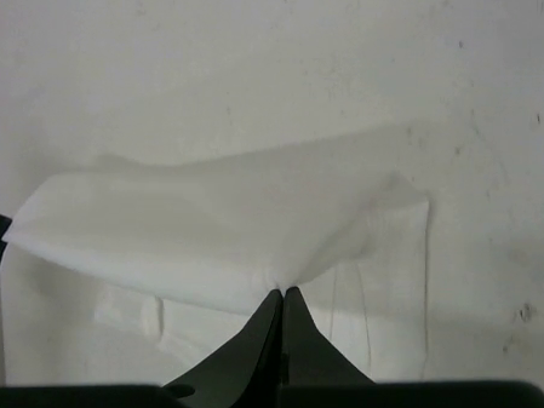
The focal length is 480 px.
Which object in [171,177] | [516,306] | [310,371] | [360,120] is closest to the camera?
[310,371]

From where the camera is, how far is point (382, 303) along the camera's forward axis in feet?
0.785

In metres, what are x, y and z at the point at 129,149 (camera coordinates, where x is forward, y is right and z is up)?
(0.426, -0.124, 0.047)

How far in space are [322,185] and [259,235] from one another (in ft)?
0.173

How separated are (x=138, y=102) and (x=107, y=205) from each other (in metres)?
0.093

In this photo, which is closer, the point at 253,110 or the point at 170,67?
the point at 253,110

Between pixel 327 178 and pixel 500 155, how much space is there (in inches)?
3.74

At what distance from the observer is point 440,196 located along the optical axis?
21.7cm

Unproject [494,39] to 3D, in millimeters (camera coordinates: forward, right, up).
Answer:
(200, 94, 70)

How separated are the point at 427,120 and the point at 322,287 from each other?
107mm

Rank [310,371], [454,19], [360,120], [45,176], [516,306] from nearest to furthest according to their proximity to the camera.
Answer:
1. [310,371]
2. [516,306]
3. [454,19]
4. [360,120]
5. [45,176]

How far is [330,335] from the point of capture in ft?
0.866

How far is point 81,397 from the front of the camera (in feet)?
0.111

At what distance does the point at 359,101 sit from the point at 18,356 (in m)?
0.626

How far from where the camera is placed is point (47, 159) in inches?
22.17

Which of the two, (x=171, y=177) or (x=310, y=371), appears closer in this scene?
(x=310, y=371)

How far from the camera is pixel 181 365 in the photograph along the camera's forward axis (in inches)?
14.69

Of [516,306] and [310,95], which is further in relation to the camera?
[310,95]

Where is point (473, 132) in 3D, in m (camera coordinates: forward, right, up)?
(0.206, 0.088, 0.031)

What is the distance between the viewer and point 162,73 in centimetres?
38.5

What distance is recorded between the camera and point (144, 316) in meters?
0.412

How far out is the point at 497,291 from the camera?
7.78 inches
